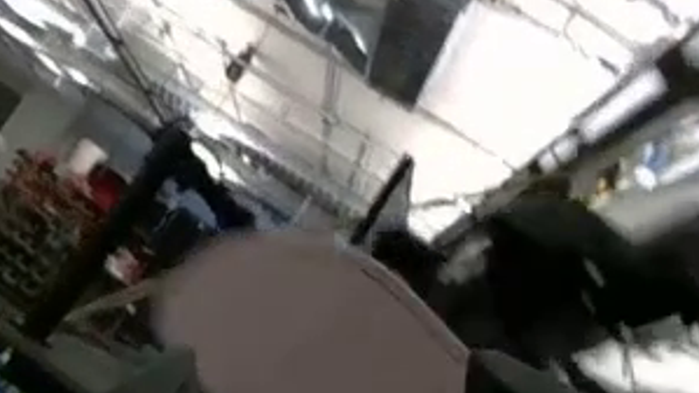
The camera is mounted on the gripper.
Looking at the spot at pixel (150, 384) and the spot at pixel (111, 373), the one further back is the spot at pixel (111, 373).
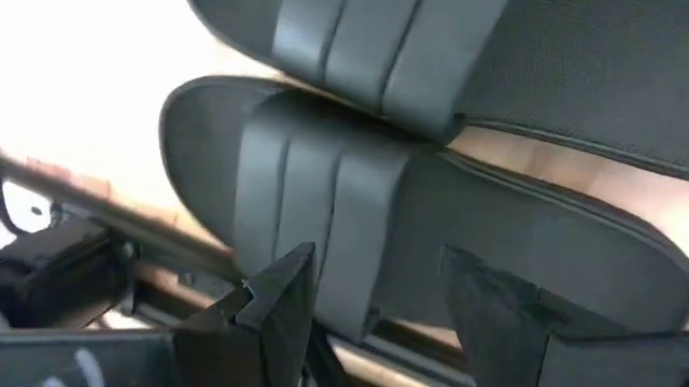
Looking at the spot at pixel (412, 251) and the spot at pixel (655, 27), the one further back is the spot at pixel (412, 251).
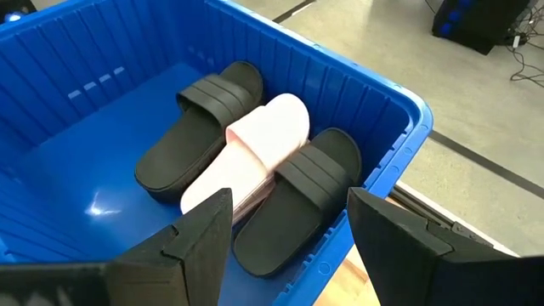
Looking at the spot at pixel (515, 241) and the spot at pixel (430, 102), the one further back is the spot at pixel (430, 102).
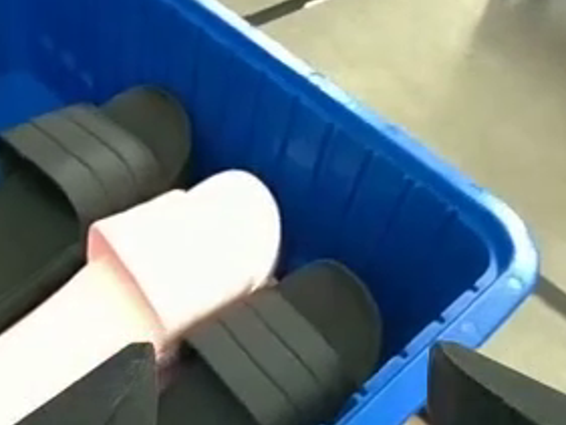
Looking at the spot at pixel (107, 154) and the spot at pixel (415, 71), the one further back is the spot at pixel (415, 71).
